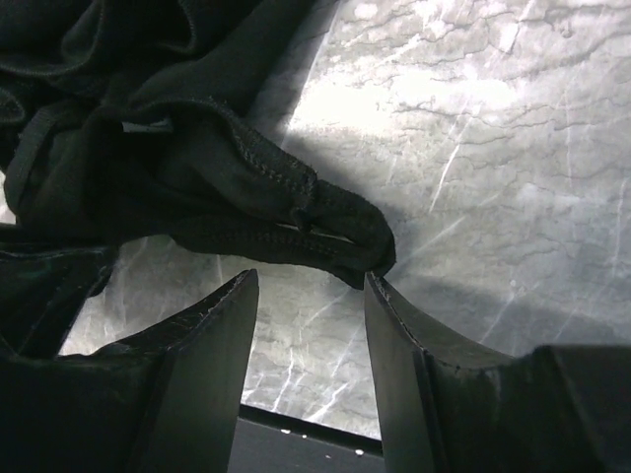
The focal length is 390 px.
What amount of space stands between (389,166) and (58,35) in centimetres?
16.4

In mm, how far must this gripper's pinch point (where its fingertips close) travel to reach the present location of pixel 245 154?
55

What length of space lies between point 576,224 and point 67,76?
23.0 cm

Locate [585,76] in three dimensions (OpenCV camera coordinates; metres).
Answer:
(0.102, -0.062, 0.150)

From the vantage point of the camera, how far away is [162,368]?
66 mm

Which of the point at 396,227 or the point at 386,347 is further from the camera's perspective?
the point at 396,227

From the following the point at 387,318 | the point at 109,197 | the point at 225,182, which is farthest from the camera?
the point at 109,197

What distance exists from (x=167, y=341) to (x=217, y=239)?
10.2 cm

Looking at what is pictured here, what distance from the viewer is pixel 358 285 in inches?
7.08

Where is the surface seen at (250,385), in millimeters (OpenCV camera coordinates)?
(-40, 84, 215)

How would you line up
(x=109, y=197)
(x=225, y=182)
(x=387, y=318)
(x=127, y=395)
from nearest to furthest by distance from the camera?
(x=127, y=395), (x=387, y=318), (x=225, y=182), (x=109, y=197)

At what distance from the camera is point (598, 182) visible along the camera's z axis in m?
0.153

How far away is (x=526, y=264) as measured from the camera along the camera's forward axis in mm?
165

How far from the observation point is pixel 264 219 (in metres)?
0.165

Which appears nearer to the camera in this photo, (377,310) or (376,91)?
(377,310)

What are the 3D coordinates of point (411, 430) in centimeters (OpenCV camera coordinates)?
(1.7, 3.6, 7.2)

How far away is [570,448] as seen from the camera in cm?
3.1

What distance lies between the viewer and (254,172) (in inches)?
5.90

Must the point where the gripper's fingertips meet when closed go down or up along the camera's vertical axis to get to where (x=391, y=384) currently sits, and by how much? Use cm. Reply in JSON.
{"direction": "down", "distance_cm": 1.7}

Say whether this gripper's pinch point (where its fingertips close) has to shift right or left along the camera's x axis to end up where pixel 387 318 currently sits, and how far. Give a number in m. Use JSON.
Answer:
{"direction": "right", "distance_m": 0.022}

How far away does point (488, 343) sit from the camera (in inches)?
6.86

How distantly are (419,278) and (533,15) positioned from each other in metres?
0.117

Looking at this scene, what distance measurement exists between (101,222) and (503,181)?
0.179 meters

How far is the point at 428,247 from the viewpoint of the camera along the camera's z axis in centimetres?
17.6

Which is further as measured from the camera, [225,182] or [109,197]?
[109,197]

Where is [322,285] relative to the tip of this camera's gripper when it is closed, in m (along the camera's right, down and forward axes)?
(0.005, 0.007, 0.045)
